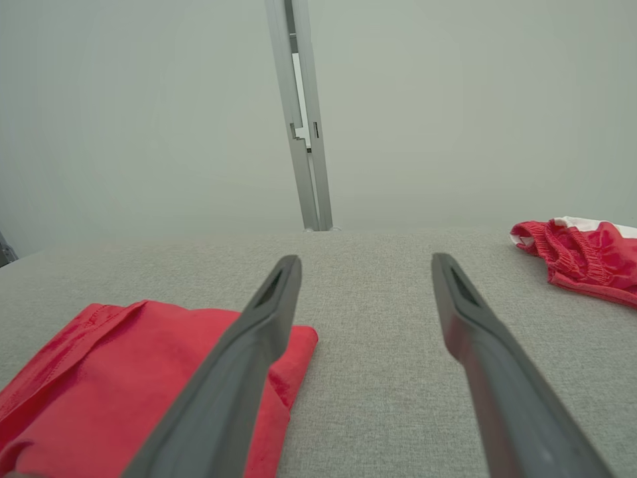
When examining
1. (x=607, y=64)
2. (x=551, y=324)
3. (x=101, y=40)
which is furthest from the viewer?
(x=101, y=40)

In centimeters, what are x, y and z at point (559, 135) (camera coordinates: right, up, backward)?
(51.9, 22.5, -64.9)

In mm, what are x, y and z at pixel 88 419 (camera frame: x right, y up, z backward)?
(-143, -113, -213)

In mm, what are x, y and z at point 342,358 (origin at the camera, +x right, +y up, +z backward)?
(20, -101, -276)

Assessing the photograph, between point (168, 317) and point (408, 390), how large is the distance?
0.206 m

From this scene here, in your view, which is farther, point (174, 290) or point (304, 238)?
point (304, 238)

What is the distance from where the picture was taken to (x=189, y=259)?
0.482 metres

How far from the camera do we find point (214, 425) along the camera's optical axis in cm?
6.1

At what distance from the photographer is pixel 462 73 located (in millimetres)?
638

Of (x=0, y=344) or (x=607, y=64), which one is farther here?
(x=607, y=64)

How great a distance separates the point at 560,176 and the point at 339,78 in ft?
1.781

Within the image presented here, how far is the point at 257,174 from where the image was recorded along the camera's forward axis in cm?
83.2

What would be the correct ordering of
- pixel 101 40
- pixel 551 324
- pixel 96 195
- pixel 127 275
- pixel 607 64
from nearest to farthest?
pixel 551 324 < pixel 127 275 < pixel 607 64 < pixel 101 40 < pixel 96 195

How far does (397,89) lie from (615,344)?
60.1 centimetres

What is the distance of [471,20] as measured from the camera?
59.5cm

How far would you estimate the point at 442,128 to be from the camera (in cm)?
69.3

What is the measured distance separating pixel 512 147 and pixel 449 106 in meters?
0.169

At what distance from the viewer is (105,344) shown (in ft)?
0.895

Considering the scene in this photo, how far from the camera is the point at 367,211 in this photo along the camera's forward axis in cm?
81.8

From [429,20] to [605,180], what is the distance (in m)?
0.527

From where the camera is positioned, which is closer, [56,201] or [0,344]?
[0,344]

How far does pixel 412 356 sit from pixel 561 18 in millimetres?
708

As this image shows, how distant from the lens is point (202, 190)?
0.882m
